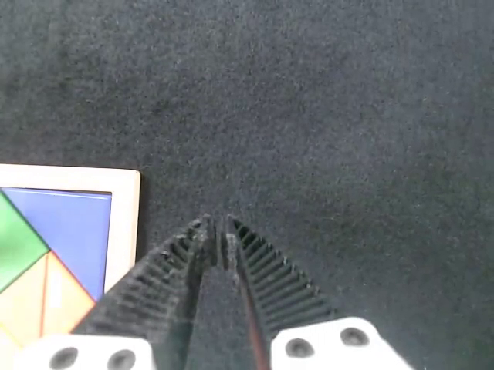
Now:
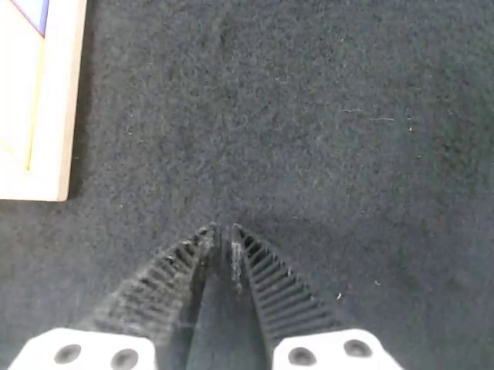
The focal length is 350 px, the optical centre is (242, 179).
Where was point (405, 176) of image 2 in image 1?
out of view
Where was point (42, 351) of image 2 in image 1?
on the gripper
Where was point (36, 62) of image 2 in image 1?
hidden
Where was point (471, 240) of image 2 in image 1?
out of view
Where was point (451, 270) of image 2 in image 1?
out of view
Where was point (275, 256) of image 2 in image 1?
on the gripper
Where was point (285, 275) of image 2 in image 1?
on the gripper
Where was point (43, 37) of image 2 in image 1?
hidden
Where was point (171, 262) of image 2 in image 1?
on the gripper
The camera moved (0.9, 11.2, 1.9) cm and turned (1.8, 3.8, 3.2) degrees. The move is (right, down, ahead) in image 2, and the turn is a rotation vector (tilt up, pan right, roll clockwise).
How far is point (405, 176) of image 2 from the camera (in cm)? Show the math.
Match in image 1: out of view, so can't triangulate
Estimated depth ≈ 13.8 cm
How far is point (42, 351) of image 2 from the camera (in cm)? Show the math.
Match in image 1: it moves with the camera, so can't triangulate
Estimated depth ≈ 7.0 cm
